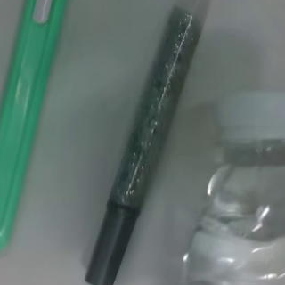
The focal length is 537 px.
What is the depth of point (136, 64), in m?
0.226
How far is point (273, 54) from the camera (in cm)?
23.0
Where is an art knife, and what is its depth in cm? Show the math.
Pixel: (19, 105)
Opposite edges: (4, 87), (43, 96)
Apparent size = sqrt((43 - 4)^2 + (96 - 87)^2) = 40 px
True size: about 1.6 cm
Distance from the camera = focal length * true size / apparent size = 537 * 1.6 / 40 = 21.5 cm
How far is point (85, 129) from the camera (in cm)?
22.3
